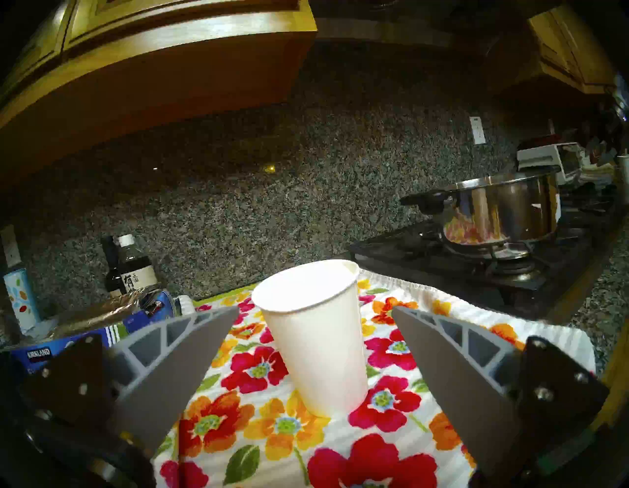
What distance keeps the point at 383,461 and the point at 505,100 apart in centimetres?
140.9

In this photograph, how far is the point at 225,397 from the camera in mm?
219

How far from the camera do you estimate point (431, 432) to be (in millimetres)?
135

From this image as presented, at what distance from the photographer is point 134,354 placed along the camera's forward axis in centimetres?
6.3

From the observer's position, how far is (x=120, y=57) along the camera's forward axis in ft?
0.905

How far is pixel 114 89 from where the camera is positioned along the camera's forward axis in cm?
34.0

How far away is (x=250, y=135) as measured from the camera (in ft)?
1.998

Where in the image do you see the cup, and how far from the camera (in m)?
(317,348), 0.152 m

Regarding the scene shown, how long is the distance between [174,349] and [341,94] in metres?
0.784

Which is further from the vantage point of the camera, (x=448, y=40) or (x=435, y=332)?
(x=448, y=40)

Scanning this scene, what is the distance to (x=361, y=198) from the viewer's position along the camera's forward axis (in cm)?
72.5

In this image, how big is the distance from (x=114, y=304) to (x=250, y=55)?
0.494 meters

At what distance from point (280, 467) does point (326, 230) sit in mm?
597

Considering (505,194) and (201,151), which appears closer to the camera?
(505,194)

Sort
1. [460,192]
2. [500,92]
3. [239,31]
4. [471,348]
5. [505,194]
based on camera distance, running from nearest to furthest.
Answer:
[471,348] < [505,194] < [460,192] < [239,31] < [500,92]

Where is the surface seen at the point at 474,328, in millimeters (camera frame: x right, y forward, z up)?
(52, 72, -27)

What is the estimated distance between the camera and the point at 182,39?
304mm

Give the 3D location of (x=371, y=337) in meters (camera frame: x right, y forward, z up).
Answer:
(0.066, 0.267, -0.105)
